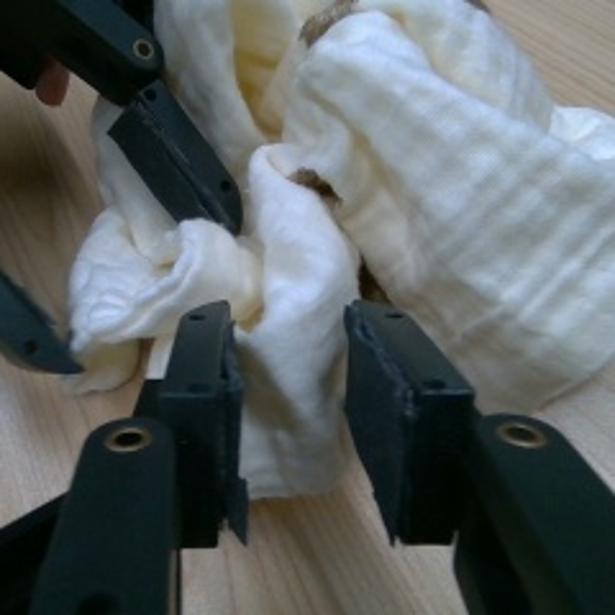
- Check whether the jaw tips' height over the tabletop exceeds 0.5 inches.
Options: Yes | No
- Yes
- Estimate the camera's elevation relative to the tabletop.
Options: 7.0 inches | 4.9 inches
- 4.9 inches
